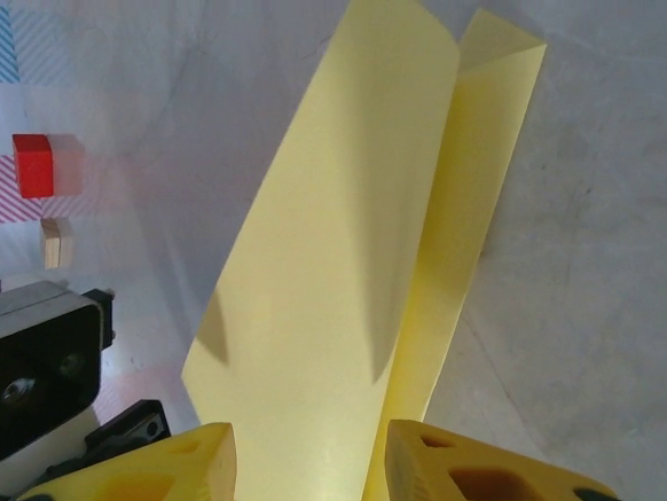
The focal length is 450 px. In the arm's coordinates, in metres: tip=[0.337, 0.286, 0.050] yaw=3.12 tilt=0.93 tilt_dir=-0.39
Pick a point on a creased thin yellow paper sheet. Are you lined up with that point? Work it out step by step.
Creased thin yellow paper sheet: at (502, 56)
Going straight down, the gripper lands at: (414, 400)
Error right in the picture ≈ 0.019 m
Error up in the picture ≈ 0.076 m
Picture right, in the arm's axes = (cos(yaw), sin(yaw)) = (cos(3.12), sin(3.12)) = (-1.000, 0.022)
Picture up, in the arm's axes = (-sin(yaw), cos(yaw)) = (-0.022, -1.000)
Move = error right × picture right + error up × picture up = 0.019 × (-1.000, 0.022) + 0.076 × (-0.022, -1.000) = (-0.021, -0.076) m
New position = tip + move = (0.337, 0.286) + (-0.021, -0.076) = (0.316, 0.210) m
Length of the move = √((-0.021)² + (-0.076)²) = 0.079 m
Lined up (within 0.02 m)? 0.079 ≥ 0.02, so no
